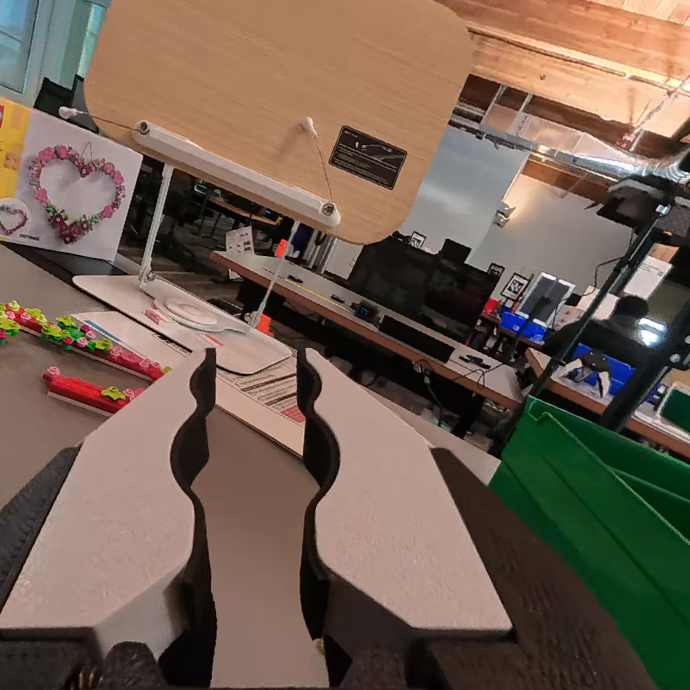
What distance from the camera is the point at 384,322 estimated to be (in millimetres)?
1720

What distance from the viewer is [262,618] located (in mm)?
200

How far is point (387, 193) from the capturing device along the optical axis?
516 mm

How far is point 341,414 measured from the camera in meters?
0.105

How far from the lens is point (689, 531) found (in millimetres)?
423

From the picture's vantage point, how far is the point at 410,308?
2.906 metres

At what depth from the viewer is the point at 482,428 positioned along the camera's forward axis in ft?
11.918

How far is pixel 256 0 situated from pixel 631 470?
52.8 cm

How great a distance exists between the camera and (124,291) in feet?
1.663

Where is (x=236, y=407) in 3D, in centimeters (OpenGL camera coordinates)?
(-9.0, -5.3, -38.0)

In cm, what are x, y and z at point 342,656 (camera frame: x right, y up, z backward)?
(-0.2, -13.6, -19.8)

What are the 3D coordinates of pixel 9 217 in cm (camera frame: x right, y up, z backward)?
(-36.9, 14.0, -48.8)

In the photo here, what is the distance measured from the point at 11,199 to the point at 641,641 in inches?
24.62

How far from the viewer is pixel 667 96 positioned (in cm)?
516.6

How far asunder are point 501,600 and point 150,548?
2.03 inches

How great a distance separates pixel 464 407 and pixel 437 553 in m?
1.835
